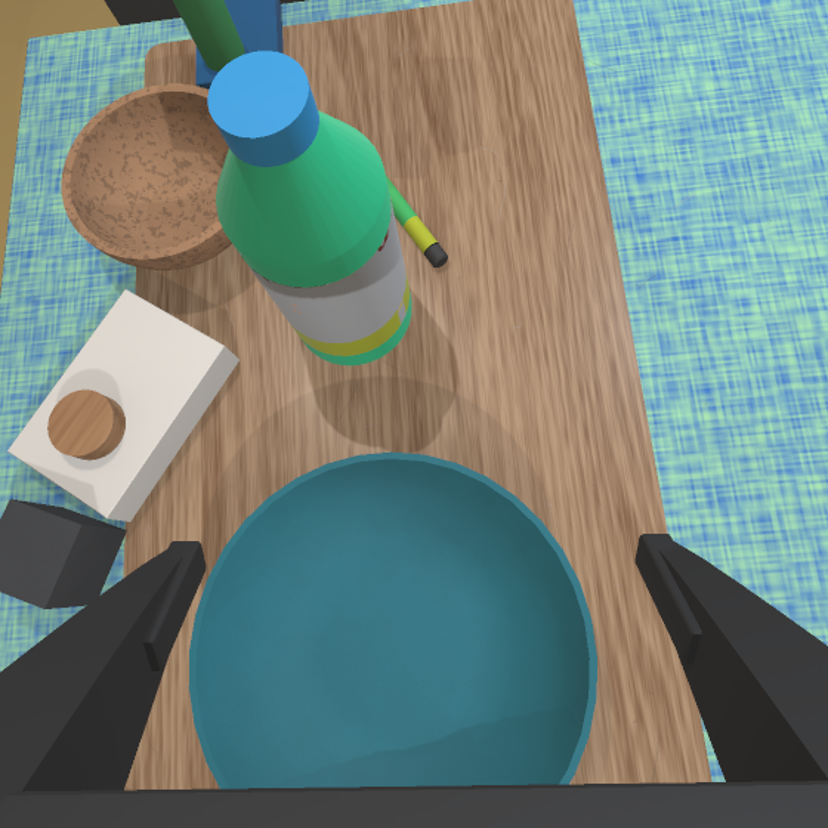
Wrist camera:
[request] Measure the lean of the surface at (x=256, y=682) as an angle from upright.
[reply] Roughly 50°
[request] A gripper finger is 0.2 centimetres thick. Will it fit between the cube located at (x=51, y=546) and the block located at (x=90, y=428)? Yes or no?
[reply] Yes
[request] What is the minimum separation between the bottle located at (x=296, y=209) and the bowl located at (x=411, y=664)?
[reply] Roughly 5.4 centimetres
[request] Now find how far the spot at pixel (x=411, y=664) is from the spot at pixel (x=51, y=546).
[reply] Roughly 16.6 centimetres
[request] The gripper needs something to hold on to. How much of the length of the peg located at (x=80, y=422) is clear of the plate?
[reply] Roughly 1.1 centimetres
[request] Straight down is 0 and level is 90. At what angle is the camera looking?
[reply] Roughly 15°
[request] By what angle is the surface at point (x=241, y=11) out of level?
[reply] Roughly 0°
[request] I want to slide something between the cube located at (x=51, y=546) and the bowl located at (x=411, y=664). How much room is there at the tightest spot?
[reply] Roughly 6.3 centimetres
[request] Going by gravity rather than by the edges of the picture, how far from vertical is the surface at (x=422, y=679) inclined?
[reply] Roughly 90°
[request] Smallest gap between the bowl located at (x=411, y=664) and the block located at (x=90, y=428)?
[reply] Roughly 6.4 centimetres
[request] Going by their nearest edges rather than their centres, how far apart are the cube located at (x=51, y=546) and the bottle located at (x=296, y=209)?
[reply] Roughly 12.8 centimetres
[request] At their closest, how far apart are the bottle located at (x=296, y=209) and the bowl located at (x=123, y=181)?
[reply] Roughly 3.1 centimetres
